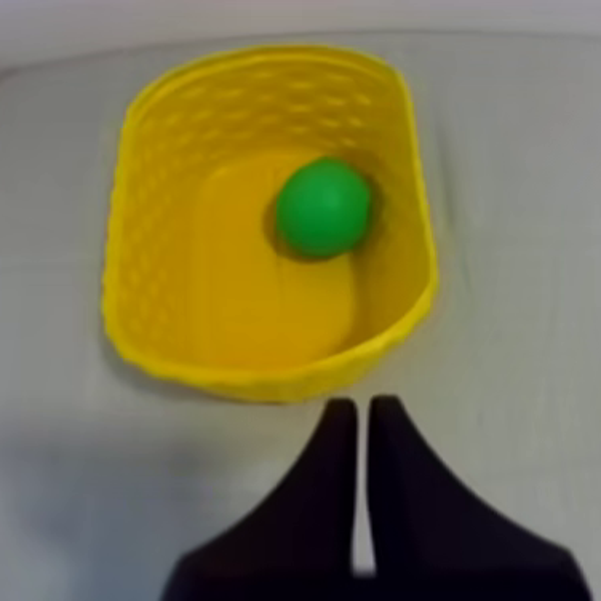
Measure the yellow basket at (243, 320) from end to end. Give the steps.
Physical size ≈ 19.4 cm
Edge pixels: (109, 223), (429, 223)
Apparent size = 429 - 109 = 320 px
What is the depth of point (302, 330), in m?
0.444
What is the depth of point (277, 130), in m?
0.458
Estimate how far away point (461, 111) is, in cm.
52.8
